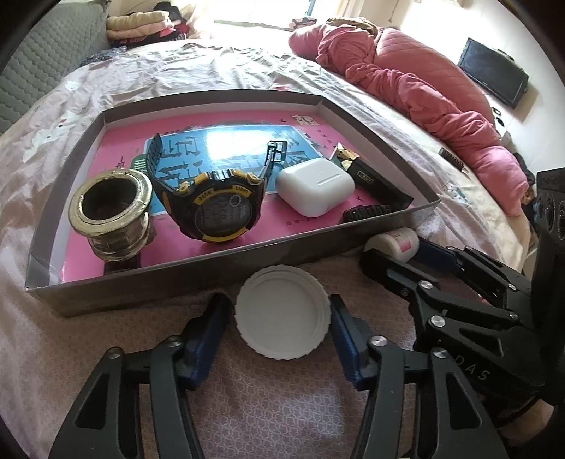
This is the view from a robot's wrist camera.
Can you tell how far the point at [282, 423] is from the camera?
3.1 in
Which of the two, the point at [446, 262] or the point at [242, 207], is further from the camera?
the point at [446, 262]
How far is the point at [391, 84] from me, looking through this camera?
20.3 in
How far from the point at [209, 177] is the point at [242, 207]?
0.9 in
